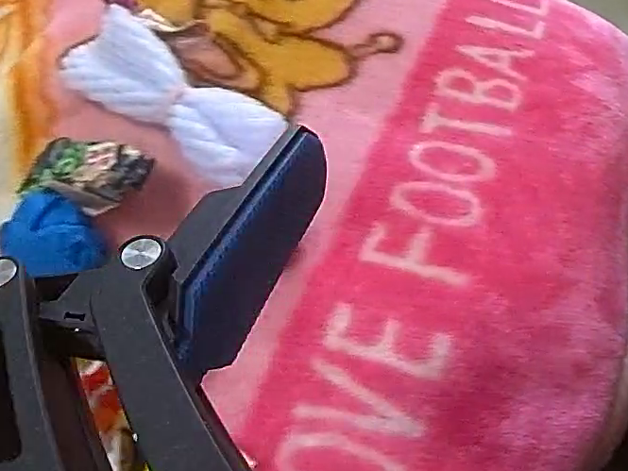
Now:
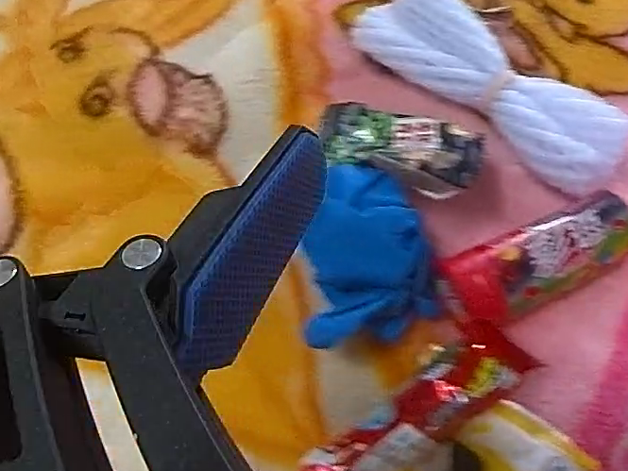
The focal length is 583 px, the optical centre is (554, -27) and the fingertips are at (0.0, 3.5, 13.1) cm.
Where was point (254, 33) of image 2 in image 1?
out of view
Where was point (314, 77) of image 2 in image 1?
[43, 120]
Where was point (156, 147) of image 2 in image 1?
out of view
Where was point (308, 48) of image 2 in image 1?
[37, 95]
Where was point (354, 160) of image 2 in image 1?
[43, 189]
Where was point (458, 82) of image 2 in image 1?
[141, 105]
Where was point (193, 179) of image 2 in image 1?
out of view
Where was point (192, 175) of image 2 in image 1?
out of view
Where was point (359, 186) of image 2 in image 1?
[40, 210]
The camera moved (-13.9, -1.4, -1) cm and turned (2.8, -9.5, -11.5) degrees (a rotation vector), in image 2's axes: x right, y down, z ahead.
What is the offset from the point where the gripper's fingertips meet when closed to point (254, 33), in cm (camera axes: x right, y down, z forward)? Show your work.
In image 1: out of view, so can't triangulate
Depth: about 28.0 cm
Right of the camera: about -16.0 cm
Down from the camera: about 3.2 cm
Offset = (right, down, depth) - fingertips = (-16.0, 3.2, 28.0) - (0.0, 3.5, 13.1) = (-16.0, -0.3, 14.9) cm
Between the fingers? no
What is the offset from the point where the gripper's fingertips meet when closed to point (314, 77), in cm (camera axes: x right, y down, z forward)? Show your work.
In image 1: (43, 120)
Lens distortion: too large to triangulate
Depth: about 28.0 cm
Right of the camera: about -12.5 cm
Down from the camera: about 5.4 cm
Offset = (right, down, depth) - fingertips = (-12.5, 5.4, 28.0) - (0.0, 3.5, 13.1) = (-12.5, 1.9, 14.9) cm
Between the fingers? no
